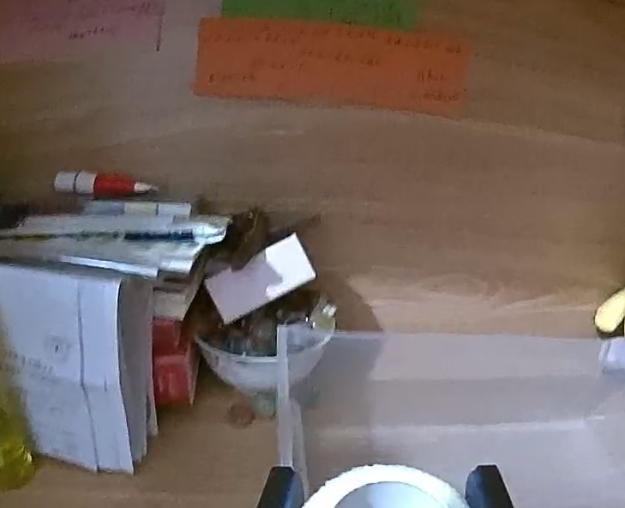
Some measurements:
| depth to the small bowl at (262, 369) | 35.2cm |
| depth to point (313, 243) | 43.9cm |
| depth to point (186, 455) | 32.8cm |
